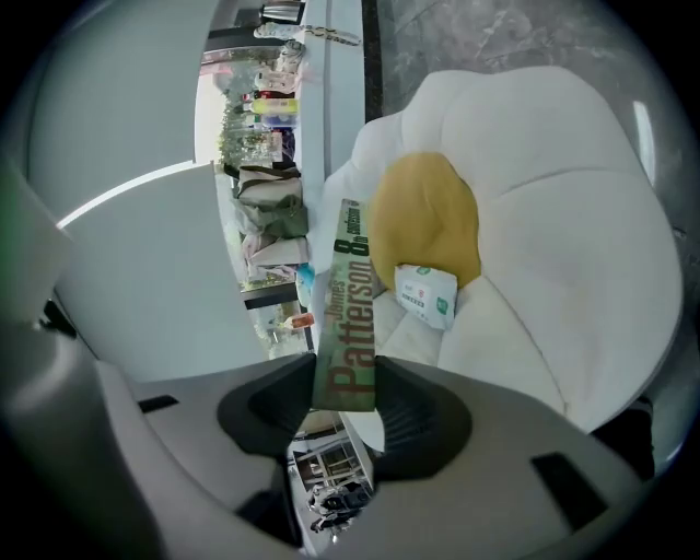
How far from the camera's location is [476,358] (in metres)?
0.18

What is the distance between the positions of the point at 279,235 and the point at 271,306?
2.166ft

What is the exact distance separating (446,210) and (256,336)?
50.31 inches

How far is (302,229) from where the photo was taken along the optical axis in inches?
25.67

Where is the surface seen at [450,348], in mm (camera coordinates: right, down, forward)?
(164, 113, 232)

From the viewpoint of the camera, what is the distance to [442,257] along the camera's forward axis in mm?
290

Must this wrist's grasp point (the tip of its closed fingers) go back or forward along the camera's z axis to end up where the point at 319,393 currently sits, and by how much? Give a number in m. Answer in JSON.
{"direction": "back", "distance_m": 0.021}

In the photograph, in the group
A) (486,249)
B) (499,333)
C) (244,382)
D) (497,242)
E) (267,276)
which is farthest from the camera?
(267,276)

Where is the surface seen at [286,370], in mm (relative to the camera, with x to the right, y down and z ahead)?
(-30, 43, 70)

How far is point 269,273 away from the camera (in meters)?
0.83

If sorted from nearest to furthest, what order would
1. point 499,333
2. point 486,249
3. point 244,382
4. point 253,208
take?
point 244,382 < point 499,333 < point 486,249 < point 253,208

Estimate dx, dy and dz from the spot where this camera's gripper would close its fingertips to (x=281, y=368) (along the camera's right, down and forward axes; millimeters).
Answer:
(-25, -11, -36)

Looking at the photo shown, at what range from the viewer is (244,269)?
0.85 meters

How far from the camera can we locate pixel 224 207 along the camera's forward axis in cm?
67.4

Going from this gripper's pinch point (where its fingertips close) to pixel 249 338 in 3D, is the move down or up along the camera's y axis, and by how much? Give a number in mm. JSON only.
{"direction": "down", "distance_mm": 375}

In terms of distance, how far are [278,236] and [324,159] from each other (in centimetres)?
37.7

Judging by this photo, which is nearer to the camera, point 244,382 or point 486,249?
point 244,382

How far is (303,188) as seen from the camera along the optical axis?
0.59 meters

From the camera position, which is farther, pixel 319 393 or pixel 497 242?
pixel 497 242

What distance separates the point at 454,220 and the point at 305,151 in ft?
1.94

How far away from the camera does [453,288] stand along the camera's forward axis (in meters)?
0.25

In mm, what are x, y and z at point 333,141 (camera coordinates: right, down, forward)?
(-65, -567, 564)

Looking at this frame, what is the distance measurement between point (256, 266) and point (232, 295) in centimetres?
38.8

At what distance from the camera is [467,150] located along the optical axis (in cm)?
20.3

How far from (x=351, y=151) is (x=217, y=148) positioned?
0.81 m

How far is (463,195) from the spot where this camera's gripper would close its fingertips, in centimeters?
32.0
